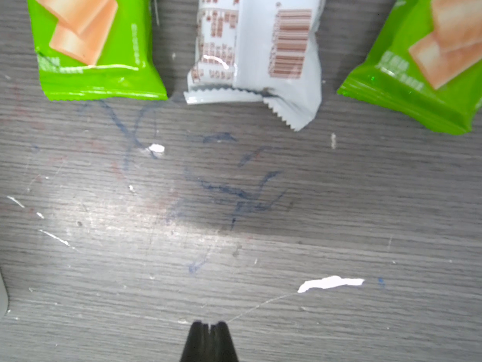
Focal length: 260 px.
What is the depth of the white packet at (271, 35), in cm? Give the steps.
Actual size: about 4.3 cm
Opposite edges: (197, 28), (315, 40)
Size in the image = sqrt((315 - 197)^2 + (40 - 28)^2) = 119 px
Depth = focal length * actual size / size in the image = 260 * 4.3 / 119 = 9.4 cm
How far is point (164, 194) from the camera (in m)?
0.129
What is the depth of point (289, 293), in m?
0.143
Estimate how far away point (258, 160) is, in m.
0.121
